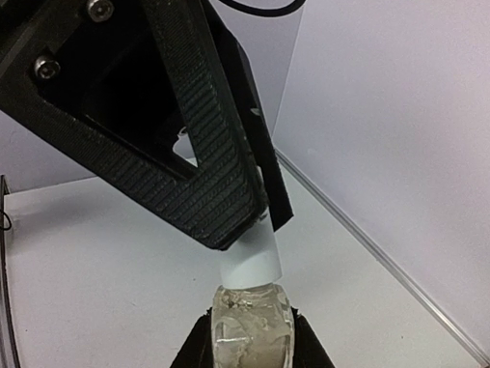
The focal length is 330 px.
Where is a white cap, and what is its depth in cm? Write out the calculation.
Position in the image: (251, 265)
Opposite edges: (221, 257), (276, 247)
Span in the image = sqrt((276 - 221)^2 + (257 - 247)^2) = 56 px
True span ≈ 1.5 cm
Depth = focal length * true span / span in the image = 330 * 1.5 / 56 = 8.8 cm
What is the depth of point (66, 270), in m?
0.504
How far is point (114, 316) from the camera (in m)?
0.461
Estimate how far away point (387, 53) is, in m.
0.628
